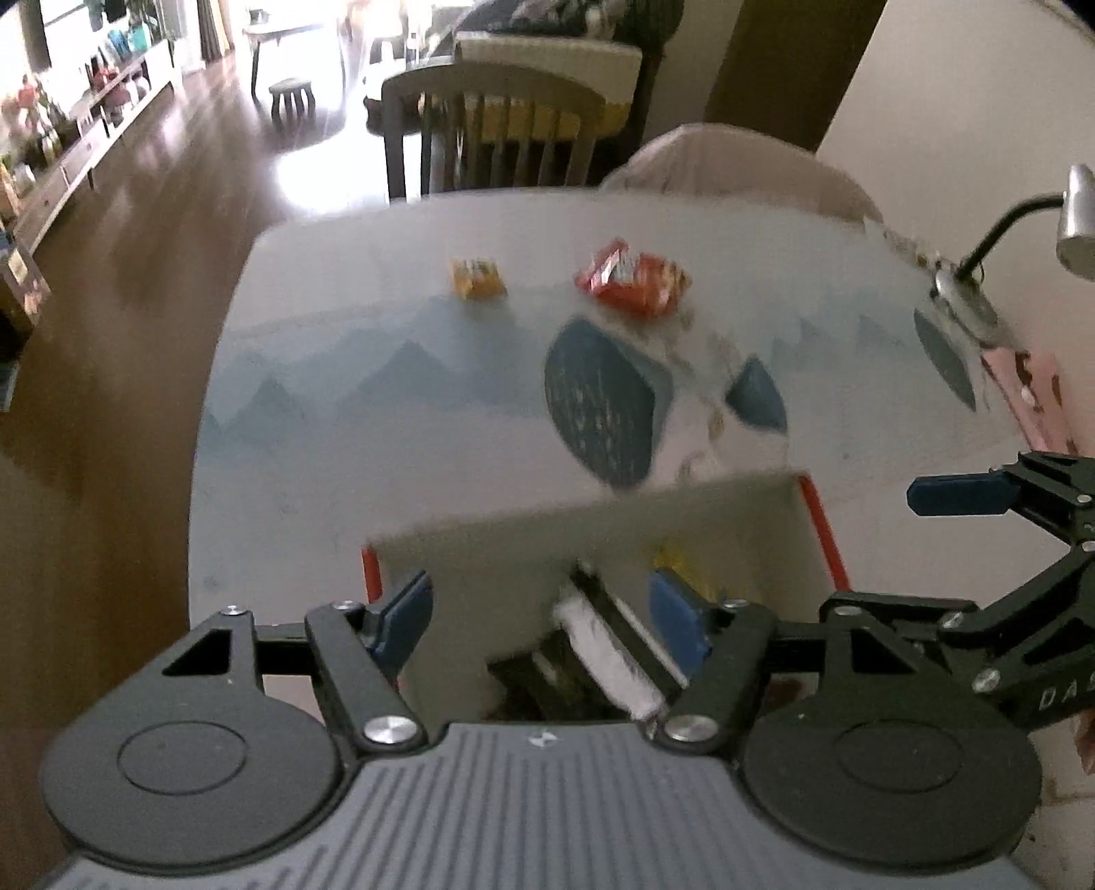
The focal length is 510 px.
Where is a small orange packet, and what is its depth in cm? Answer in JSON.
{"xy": [476, 277], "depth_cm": 47.5}
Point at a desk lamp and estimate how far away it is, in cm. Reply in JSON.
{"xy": [968, 306], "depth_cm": 64.8}
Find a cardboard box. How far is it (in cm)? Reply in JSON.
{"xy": [548, 541], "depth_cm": 30.9}
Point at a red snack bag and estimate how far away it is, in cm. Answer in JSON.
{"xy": [634, 277], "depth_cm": 49.8}
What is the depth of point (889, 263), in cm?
68.4
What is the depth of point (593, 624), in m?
0.322
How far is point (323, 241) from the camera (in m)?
0.508
